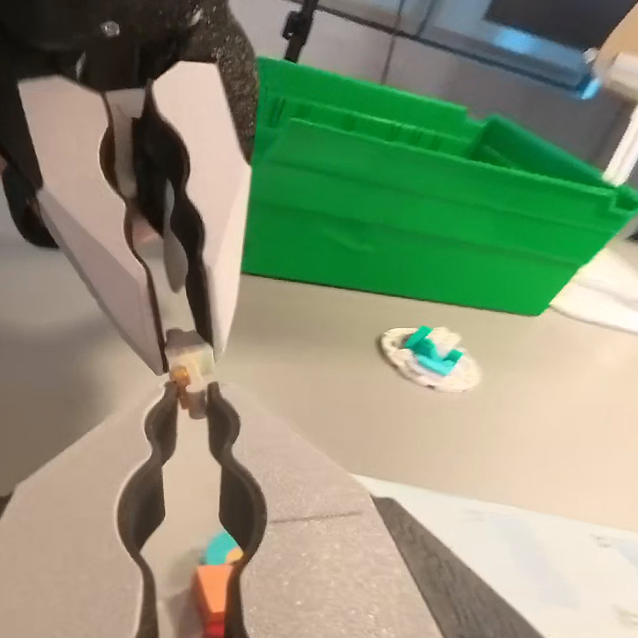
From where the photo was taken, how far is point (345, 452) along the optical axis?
289mm

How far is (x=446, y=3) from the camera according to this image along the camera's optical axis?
2878 millimetres

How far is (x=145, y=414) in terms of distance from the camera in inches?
4.39

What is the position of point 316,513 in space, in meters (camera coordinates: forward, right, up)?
(0.090, -0.001, -0.031)

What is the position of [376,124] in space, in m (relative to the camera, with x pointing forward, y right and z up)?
(0.601, 0.040, 0.164)

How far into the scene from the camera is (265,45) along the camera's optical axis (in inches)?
112.18

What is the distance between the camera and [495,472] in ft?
1.051

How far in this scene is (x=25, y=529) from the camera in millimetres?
77

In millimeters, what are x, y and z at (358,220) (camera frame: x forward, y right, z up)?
(422, 19, 58)

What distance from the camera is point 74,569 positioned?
0.234 feet

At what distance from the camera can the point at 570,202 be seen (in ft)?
1.530

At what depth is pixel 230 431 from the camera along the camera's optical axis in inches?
4.39
